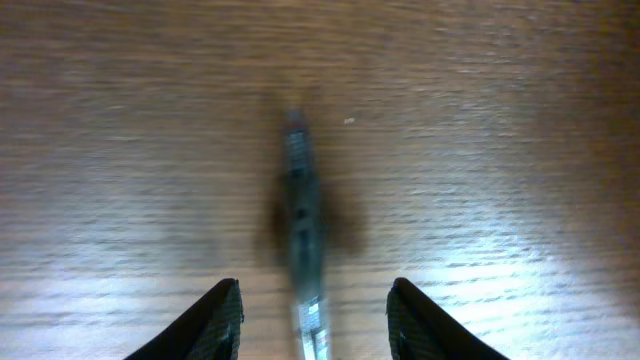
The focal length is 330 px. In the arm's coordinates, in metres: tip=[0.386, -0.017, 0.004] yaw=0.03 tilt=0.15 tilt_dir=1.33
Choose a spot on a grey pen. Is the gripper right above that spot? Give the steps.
Grey pen: pixel (307, 229)
Where the gripper would land: (317, 281)
Error right in the image ≈ -0.003 m
Error up in the image ≈ 0.018 m
Image right, in the arm's axes = (cos(yaw), sin(yaw)) = (cos(0.03), sin(0.03)) = (1.000, 0.030)
Image up, in the arm's axes = (-sin(yaw), cos(yaw)) = (-0.030, 1.000)
Move = error right × image right + error up × image up = -0.003 × (1.000, 0.030) + 0.018 × (-0.030, 1.000) = (-0.004, 0.018) m
Target = tip + move = (0.386, -0.017) + (-0.004, 0.018) = (0.382, 0.001) m
Distance to move = √((-0.004)² + 0.018²) = 0.018 m
Lined up (within 0.02 m)? 0.018 < 0.02, so yes
